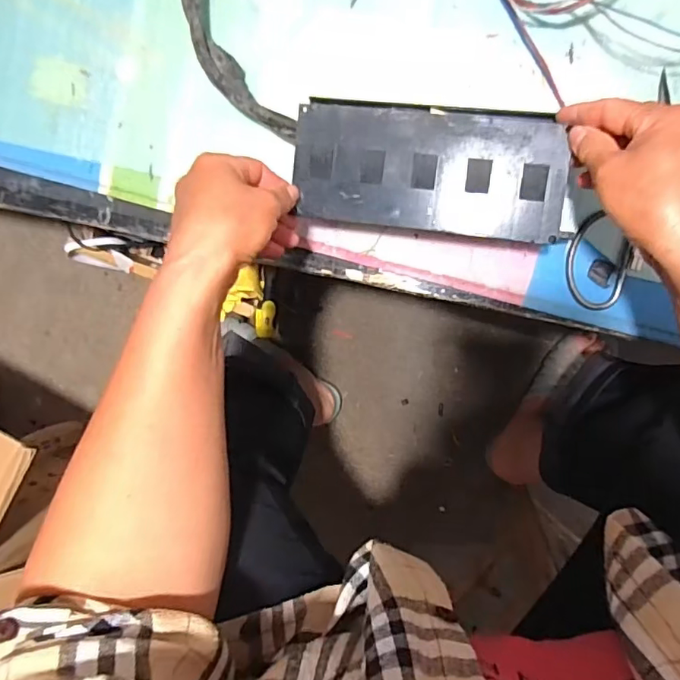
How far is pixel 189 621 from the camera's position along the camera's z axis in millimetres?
288

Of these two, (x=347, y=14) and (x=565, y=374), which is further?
(x=565, y=374)

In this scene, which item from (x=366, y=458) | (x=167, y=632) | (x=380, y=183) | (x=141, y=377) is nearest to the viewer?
(x=167, y=632)

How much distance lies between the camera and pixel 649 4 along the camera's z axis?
0.37 metres

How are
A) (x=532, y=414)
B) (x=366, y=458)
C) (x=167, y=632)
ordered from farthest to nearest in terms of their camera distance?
(x=366, y=458)
(x=532, y=414)
(x=167, y=632)

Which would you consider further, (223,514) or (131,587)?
(223,514)

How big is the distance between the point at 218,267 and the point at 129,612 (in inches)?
7.20

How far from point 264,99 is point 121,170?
0.16 metres

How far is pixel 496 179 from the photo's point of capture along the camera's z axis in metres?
0.36

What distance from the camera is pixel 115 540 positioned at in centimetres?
28.8

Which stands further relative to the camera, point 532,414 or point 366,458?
point 366,458

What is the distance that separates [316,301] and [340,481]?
0.27 metres

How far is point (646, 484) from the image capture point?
384 mm

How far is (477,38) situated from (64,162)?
0.40 m

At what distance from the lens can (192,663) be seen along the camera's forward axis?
278 millimetres

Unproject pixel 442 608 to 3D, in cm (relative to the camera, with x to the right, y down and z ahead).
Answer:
(5.5, 13.9, 28.2)

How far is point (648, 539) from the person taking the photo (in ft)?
1.09

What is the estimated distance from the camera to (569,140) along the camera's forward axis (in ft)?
1.12

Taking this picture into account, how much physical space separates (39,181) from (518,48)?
1.533 feet

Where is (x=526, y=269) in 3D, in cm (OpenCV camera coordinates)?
(16.0, -6.1, 42.9)

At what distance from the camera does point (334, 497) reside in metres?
0.80

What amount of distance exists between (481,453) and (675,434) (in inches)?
15.75

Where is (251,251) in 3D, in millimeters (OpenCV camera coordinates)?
(-55, -57, 333)
